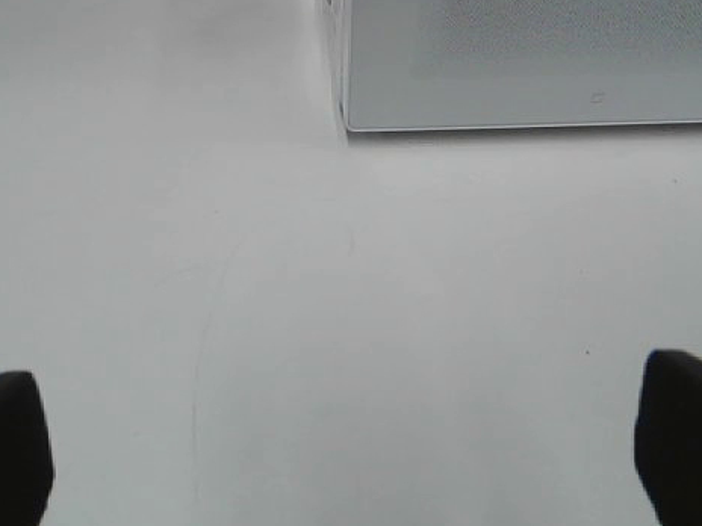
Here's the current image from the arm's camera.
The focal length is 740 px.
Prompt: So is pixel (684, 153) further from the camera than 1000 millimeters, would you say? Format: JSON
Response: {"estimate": false}

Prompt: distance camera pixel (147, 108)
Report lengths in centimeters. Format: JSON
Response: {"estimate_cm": 57}

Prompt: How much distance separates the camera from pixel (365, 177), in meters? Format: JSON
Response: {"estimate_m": 0.52}

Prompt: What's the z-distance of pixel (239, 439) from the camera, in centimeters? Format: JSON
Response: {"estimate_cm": 39}

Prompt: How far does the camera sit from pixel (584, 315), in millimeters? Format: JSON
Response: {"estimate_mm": 451}

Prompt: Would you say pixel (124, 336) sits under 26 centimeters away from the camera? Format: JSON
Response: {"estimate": false}

